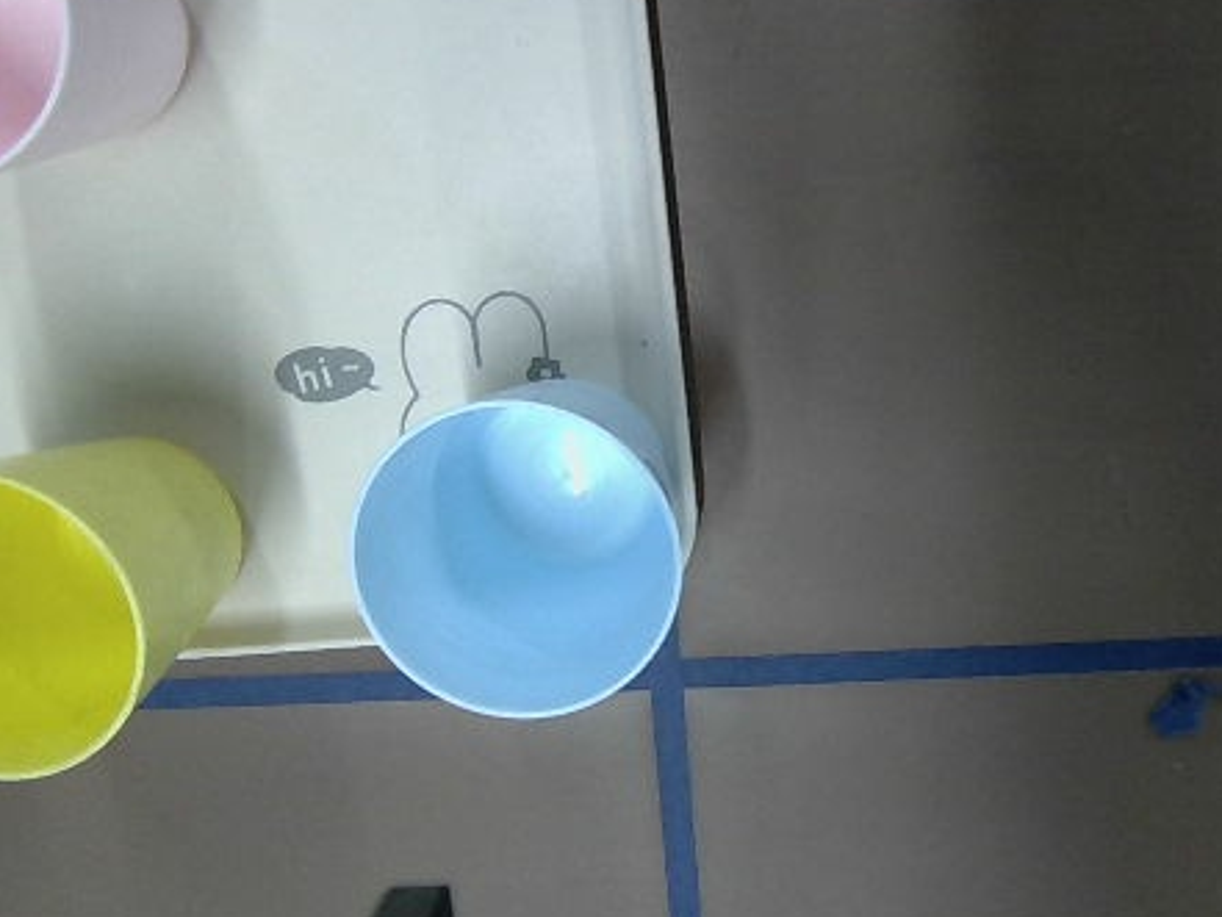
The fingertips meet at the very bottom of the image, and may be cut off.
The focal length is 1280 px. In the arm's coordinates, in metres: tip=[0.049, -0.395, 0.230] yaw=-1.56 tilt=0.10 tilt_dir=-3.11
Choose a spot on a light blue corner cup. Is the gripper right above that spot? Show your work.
Light blue corner cup: at (514, 536)
Going straight down, the gripper lands at: (802, 486)
Gap right in the picture ≈ -0.083 m
Gap up in the picture ≈ -0.009 m
Picture right, in the arm's axes = (cos(yaw), sin(yaw)) = (cos(-1.56), sin(-1.56)) = (0.011, -1.000)
Picture up, in the arm's axes = (-sin(yaw), cos(yaw)) = (1.000, 0.011)
Move = gap right × picture right + gap up × picture up = -0.083 × (0.011, -1.000) + (-0.009) × (1.000, 0.011) = (-0.010, 0.083) m
Goal = tip + move = (0.049, -0.395) + (-0.010, 0.083) = (0.039, -0.312) m
Length of the move = √((-0.010)² + 0.083²) = 0.084 m
Lined up (within 0.02 m)? 0.084 ≥ 0.02, so no
